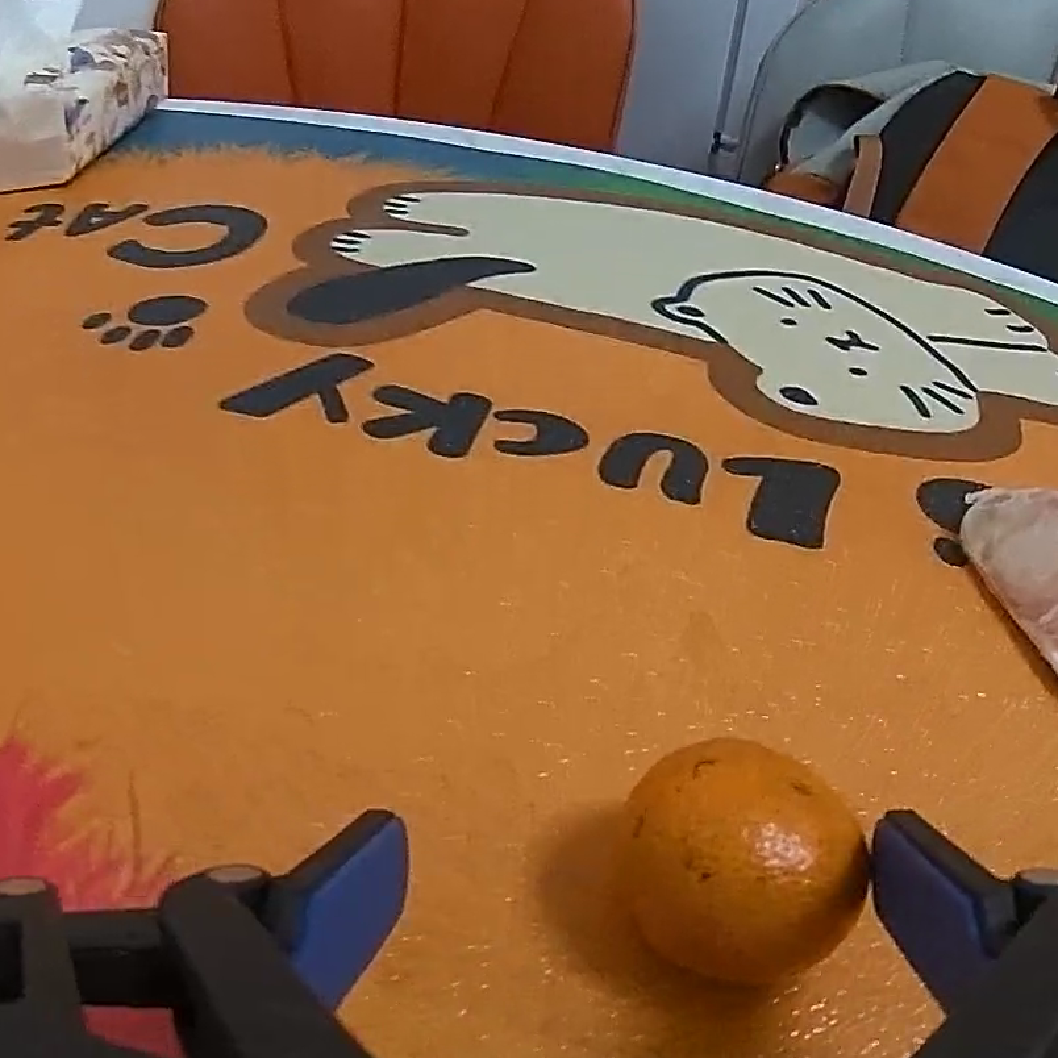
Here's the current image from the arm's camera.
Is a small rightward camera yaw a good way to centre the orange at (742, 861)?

yes

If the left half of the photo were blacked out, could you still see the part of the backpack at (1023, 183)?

yes

